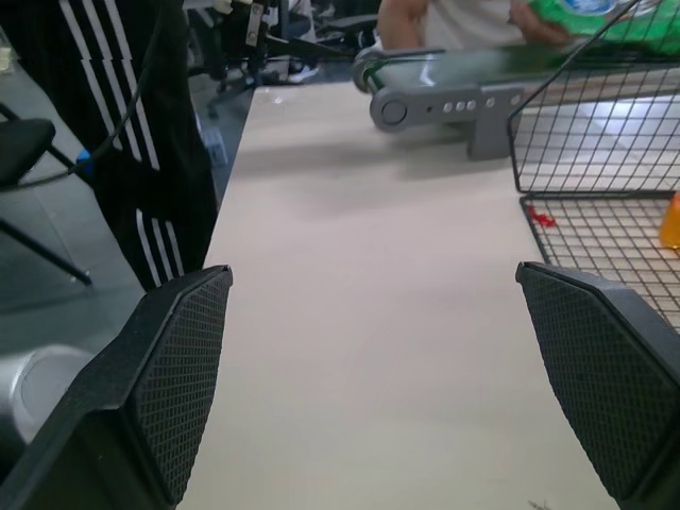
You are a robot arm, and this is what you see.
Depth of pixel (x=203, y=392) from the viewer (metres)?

approx. 0.080 metres

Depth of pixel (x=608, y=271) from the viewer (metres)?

approx. 0.285 metres

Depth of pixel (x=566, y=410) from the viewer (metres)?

approx. 0.081 metres

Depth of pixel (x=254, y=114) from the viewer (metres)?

approx. 0.523 metres

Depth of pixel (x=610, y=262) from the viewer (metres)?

approx. 0.292 metres

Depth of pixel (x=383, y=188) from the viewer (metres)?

approx. 0.382 metres

